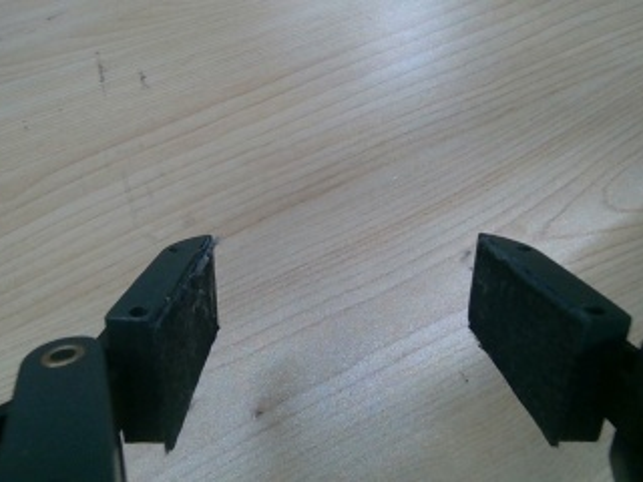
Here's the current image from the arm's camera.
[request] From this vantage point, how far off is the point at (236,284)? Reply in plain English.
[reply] The point at (236,284) sits 6.3 inches from the camera.
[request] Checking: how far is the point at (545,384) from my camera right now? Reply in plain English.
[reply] Relative to the camera, the point at (545,384) sits at a depth of 3.1 inches.
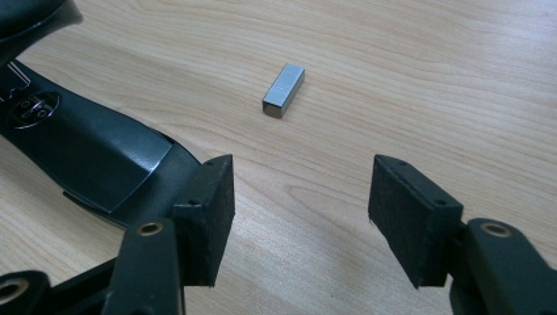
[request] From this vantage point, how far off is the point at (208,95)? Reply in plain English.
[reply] The point at (208,95) sits 7.1 inches from the camera.
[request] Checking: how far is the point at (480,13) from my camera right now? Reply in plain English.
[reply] Relative to the camera, the point at (480,13) sits at a depth of 8.7 inches.
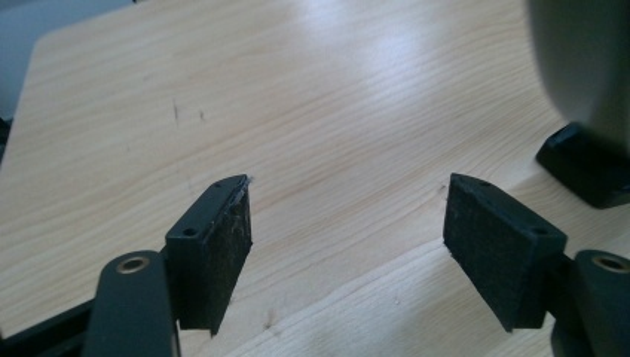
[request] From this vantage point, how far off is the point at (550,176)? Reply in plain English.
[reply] The point at (550,176) sits 7.4 inches from the camera.
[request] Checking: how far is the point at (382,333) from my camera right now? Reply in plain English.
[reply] Relative to the camera, the point at (382,333) sits at a depth of 5.9 inches.
